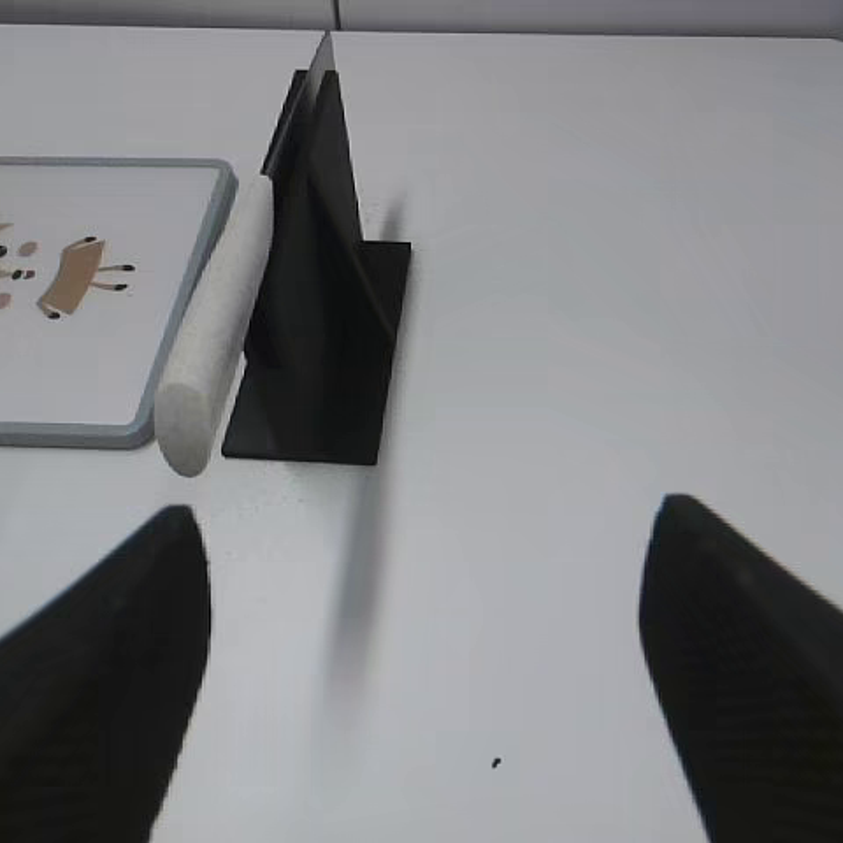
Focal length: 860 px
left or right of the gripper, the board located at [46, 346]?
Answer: Left
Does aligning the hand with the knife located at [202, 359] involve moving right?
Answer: Nope
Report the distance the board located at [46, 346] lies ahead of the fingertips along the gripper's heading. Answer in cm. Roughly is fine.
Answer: 35 cm
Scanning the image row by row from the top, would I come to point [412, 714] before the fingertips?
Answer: Nope
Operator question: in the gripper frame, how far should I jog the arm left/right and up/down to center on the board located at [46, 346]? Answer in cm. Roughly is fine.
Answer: 20 cm left, then 10 cm down
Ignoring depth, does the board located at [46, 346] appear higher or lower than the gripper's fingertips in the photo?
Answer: Higher
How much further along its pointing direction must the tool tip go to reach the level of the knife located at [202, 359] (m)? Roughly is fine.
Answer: 0.16 m
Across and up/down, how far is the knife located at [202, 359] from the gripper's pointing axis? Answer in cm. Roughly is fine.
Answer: 7 cm left, then 3 cm down
